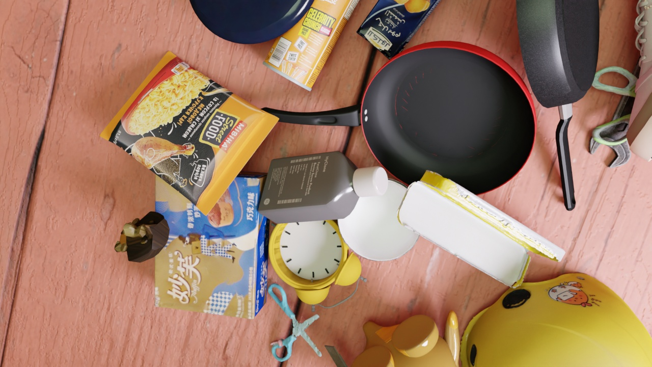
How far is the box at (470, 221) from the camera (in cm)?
58.7
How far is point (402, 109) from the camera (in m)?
0.57
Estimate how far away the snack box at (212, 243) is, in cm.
68.7
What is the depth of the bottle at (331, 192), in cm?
61.2
